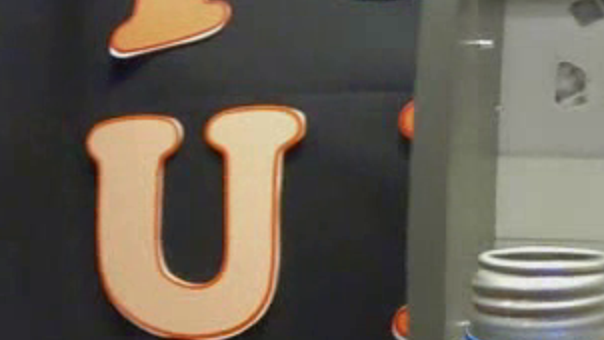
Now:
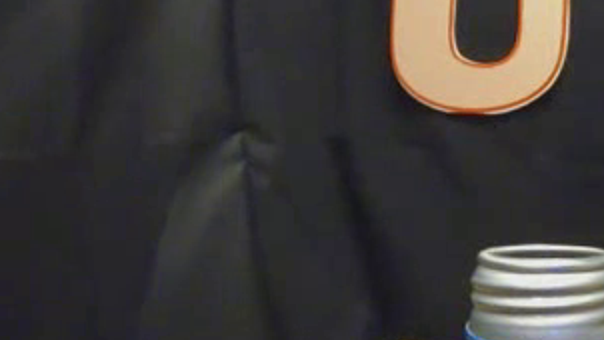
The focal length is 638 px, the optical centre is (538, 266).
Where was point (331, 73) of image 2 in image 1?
[47, 272]
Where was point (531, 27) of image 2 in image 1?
[239, 242]
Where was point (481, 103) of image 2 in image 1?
[193, 329]
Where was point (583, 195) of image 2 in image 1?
out of view
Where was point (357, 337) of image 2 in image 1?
out of view
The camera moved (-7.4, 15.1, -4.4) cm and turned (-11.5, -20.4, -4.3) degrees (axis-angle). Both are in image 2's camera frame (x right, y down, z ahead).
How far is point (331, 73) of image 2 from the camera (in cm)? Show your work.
In image 1: (47, 272)
Lens distortion: too large to triangulate
Depth ≈ 91.3 cm
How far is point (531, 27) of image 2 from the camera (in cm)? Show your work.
In image 1: (239, 242)
Lens distortion: too large to triangulate
Depth ≈ 75.3 cm
